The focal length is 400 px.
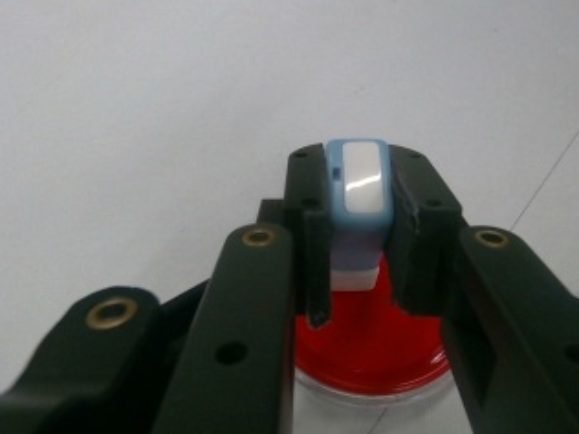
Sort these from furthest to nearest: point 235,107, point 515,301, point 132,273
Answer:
point 235,107, point 132,273, point 515,301

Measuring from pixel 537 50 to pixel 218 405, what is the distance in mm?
215

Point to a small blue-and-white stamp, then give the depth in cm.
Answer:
(356, 193), 9.8 cm

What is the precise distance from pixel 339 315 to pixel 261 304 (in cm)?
6.6

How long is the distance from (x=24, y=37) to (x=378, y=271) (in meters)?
0.198

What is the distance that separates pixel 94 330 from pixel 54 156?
0.134 metres

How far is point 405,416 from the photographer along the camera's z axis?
12.0 cm

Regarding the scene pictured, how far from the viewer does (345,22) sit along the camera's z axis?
0.641 feet

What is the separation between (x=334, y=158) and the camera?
104 millimetres

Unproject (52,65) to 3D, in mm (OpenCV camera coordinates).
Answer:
(-107, -69, 191)

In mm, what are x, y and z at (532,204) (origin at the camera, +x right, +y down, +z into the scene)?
(96, -5, 148)

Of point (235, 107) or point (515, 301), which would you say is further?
point (235, 107)

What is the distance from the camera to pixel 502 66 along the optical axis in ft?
0.589

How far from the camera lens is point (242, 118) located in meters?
0.173

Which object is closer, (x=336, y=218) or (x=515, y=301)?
(x=515, y=301)

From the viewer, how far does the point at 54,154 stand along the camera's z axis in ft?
0.556

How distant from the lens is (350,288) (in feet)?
0.399

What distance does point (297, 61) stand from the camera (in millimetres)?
186
